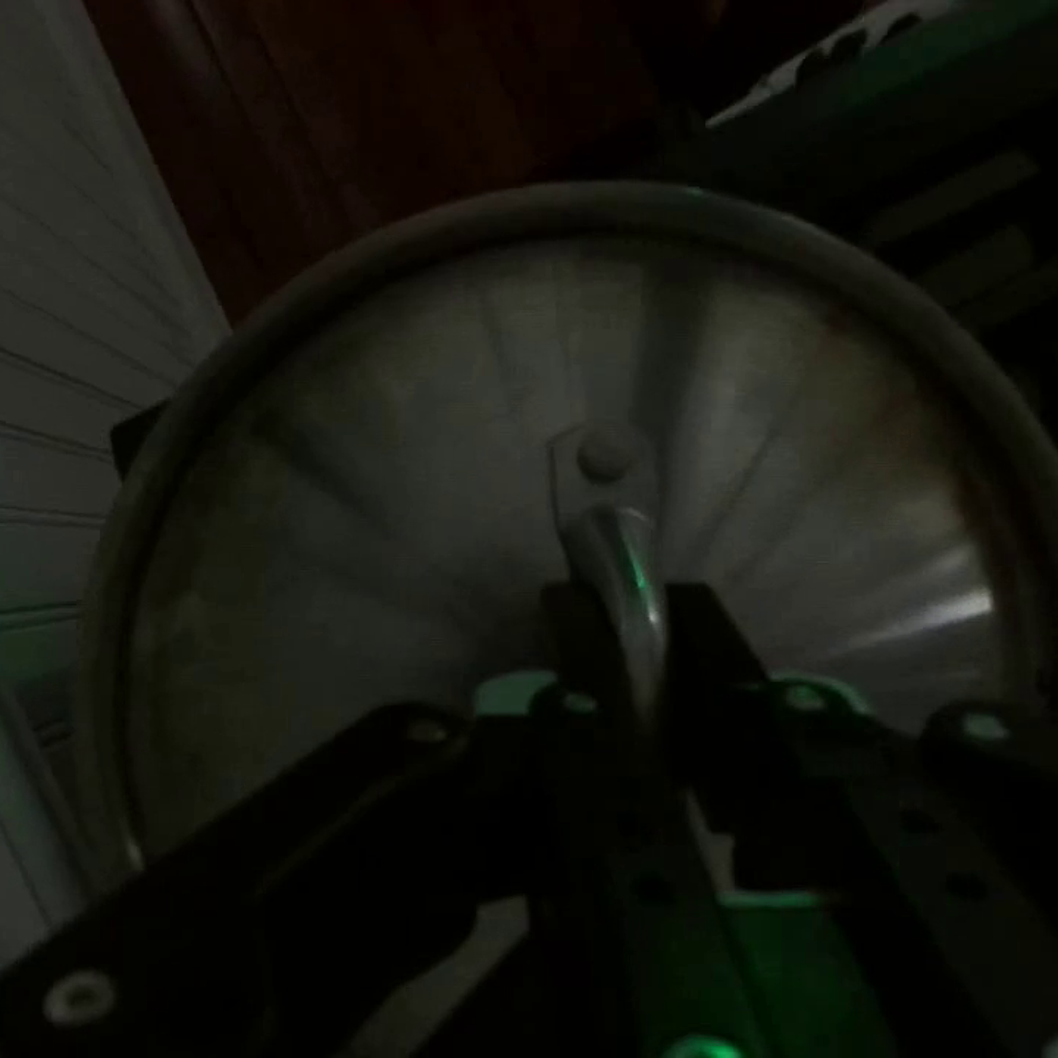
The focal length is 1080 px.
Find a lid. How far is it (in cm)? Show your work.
Location: (328, 563)
Edge pixels: (103, 548), (1042, 436)
Size in the image = √((1042 - 103)² + (548 - 436)²) = 946 px
True size ≈ 16.5 cm
Depth = focal length · true size / size in the image = 1080 · 16.5 / 946 = 18.8 cm
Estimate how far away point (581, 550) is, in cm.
16.6
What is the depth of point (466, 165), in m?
1.35
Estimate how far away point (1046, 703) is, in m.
0.19
